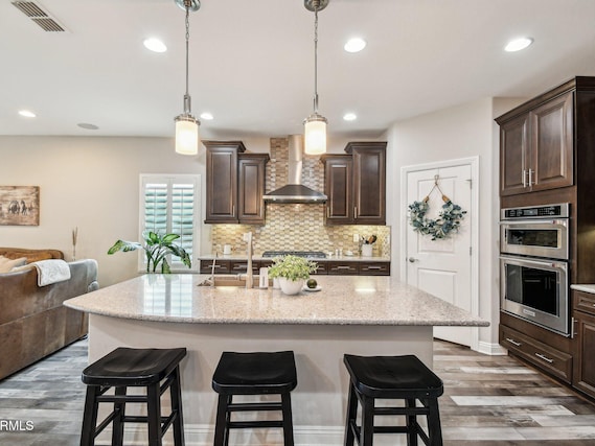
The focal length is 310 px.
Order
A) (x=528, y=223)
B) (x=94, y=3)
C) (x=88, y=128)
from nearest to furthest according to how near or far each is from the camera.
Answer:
(x=94, y=3) < (x=528, y=223) < (x=88, y=128)

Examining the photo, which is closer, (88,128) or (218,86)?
(218,86)

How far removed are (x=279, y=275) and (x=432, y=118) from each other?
2.98m

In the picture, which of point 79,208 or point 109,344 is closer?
point 109,344

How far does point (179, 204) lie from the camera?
4.78 metres

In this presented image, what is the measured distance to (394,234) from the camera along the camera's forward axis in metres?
4.12

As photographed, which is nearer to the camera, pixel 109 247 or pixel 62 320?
pixel 62 320

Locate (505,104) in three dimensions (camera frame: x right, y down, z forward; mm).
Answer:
(2229, -1267, 3320)

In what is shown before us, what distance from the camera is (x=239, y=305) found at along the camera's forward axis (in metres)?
1.73

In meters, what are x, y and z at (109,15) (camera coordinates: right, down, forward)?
(-1.27, -1.41, 2.05)

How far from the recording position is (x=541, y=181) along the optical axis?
108 inches

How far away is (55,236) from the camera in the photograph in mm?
4829

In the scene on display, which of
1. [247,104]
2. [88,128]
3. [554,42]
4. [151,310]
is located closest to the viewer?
[151,310]

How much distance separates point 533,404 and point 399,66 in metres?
2.91

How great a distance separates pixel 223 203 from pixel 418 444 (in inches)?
140

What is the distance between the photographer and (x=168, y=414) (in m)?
1.86

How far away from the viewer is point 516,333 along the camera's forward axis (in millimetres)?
3003

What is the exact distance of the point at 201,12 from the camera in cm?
201

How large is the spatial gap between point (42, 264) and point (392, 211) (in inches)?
159

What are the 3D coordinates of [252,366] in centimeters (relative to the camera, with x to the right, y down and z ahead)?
(-22, 70, 150)

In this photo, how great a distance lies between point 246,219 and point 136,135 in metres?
2.24

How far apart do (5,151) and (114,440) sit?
540 centimetres

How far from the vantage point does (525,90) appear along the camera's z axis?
124 inches
